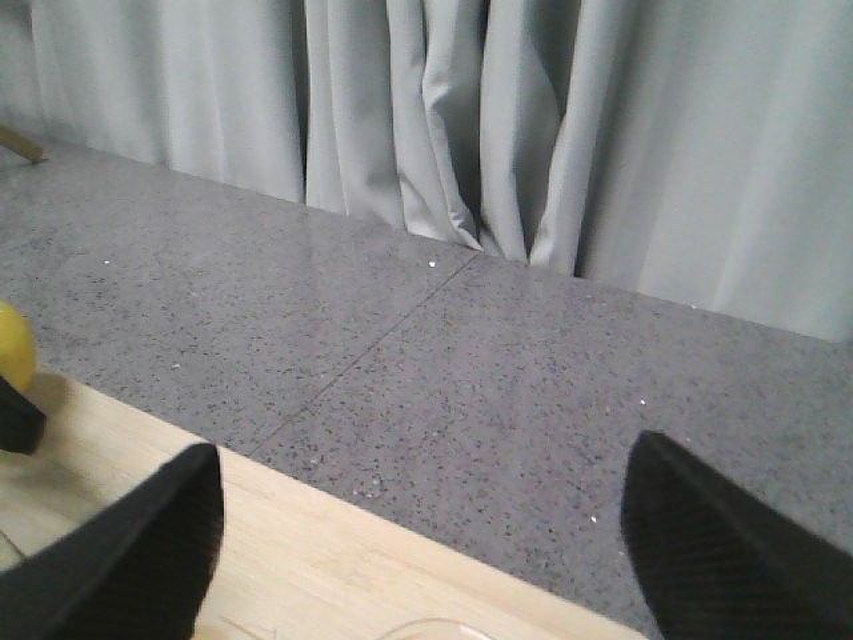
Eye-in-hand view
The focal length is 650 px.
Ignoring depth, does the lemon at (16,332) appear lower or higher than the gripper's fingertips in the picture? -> higher
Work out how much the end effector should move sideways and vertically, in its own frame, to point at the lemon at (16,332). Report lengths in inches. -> left 8.0 / down 2.2
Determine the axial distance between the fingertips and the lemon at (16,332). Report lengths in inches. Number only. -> 8.0
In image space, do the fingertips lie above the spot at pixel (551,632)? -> yes
